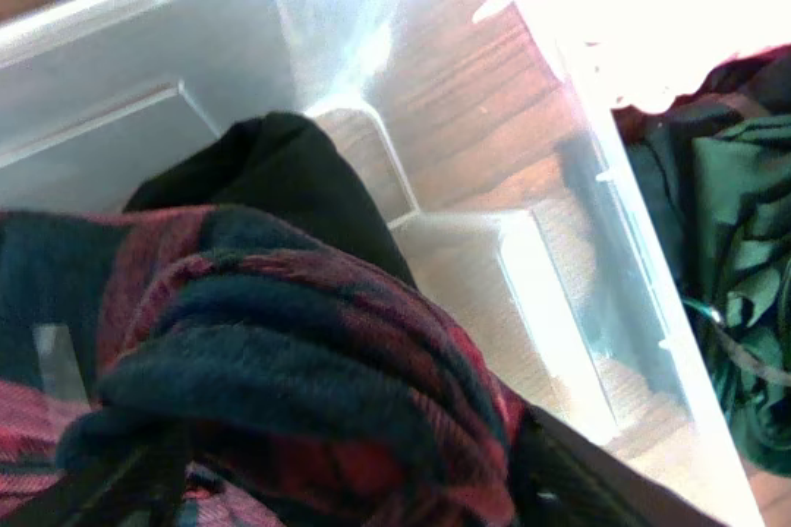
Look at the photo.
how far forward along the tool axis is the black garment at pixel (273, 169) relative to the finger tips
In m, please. Approx. 0.126 m
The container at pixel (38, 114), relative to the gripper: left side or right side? Left
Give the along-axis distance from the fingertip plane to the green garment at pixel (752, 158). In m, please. Approx. 0.153 m
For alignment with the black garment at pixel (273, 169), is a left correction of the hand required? Yes
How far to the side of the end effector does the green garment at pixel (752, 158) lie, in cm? Right 19.6 cm
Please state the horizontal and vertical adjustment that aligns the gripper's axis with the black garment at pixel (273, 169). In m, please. Left 0.027 m and up 0.020 m
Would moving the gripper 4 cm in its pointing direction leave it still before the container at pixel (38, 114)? Yes
